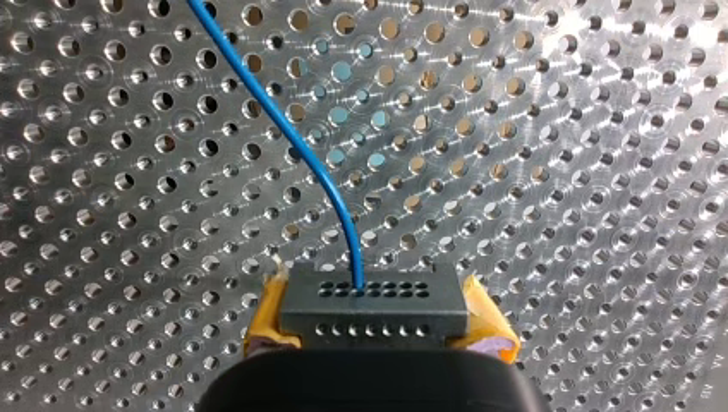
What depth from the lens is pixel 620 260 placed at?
308 millimetres

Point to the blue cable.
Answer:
[284, 129]

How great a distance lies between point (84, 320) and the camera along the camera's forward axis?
1.019 feet

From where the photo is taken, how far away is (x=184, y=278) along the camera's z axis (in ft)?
1.00

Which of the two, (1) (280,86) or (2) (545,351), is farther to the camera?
(2) (545,351)

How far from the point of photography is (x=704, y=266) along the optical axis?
312mm

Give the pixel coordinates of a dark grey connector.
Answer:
(373, 301)

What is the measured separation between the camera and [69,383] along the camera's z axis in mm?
327

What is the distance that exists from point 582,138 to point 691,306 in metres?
0.13

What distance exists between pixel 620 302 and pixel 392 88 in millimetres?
192

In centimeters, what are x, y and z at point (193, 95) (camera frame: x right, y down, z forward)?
(-9.0, -6.5, 27.0)

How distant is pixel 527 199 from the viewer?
0.29 meters

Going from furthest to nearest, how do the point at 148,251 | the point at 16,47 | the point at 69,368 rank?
1. the point at 69,368
2. the point at 148,251
3. the point at 16,47

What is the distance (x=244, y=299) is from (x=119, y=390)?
0.10 metres

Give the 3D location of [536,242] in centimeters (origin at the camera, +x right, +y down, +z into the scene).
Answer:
(10.0, 1.3, 30.3)

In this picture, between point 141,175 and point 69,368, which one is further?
point 69,368

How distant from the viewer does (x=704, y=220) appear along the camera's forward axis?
30.1 cm

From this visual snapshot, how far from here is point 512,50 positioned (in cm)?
26.6

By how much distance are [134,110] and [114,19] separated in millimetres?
45
